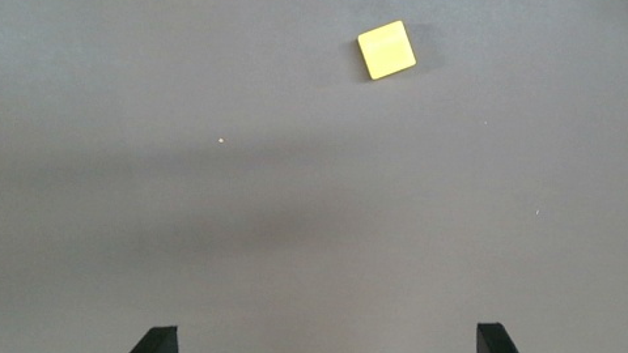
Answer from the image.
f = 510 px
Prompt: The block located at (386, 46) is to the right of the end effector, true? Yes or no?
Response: Yes.

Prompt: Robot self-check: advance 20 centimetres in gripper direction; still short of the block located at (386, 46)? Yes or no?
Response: Yes.

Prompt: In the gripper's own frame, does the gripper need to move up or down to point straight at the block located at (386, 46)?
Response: Up.

